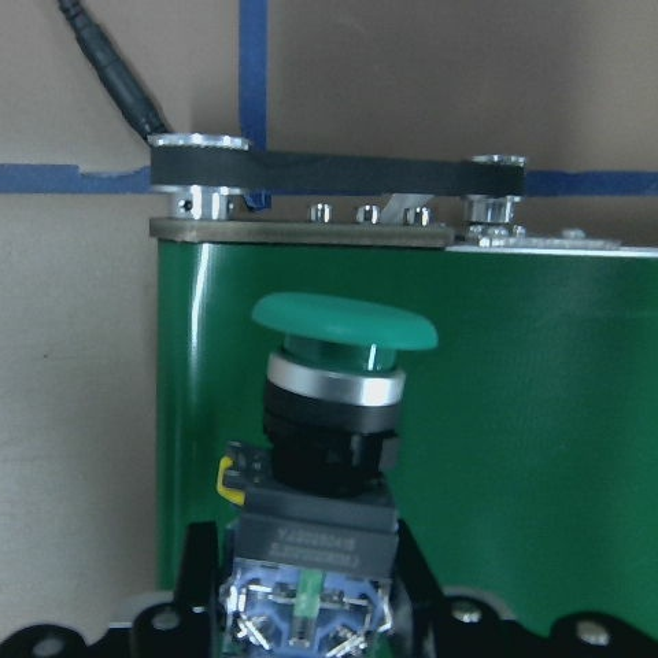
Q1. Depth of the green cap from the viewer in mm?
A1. 136 mm

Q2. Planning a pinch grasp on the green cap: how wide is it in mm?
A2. 16 mm

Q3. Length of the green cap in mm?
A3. 40 mm

